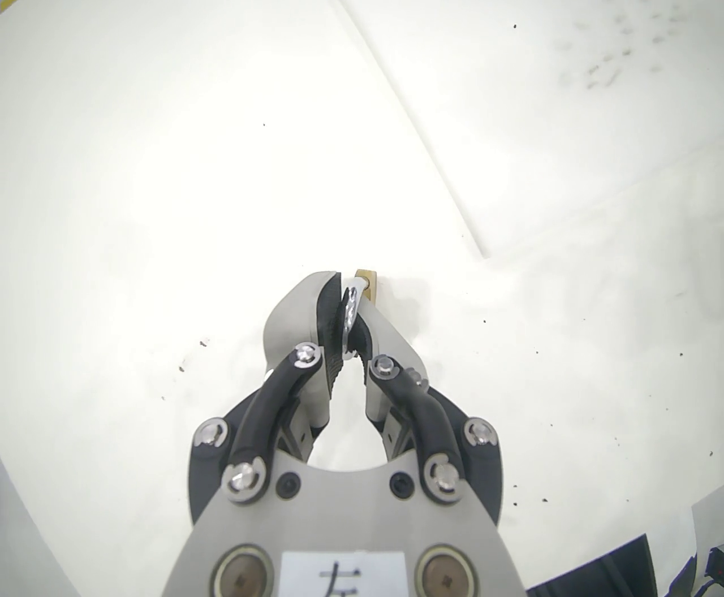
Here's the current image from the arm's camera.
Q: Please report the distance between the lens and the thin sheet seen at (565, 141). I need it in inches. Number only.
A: 6.0
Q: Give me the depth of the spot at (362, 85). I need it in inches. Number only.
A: 6.2
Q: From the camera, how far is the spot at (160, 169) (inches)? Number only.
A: 6.6
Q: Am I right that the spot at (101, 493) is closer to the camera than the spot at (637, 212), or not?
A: No.
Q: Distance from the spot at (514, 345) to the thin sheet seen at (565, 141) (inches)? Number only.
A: 5.0
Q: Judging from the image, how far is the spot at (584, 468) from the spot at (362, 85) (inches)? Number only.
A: 11.2
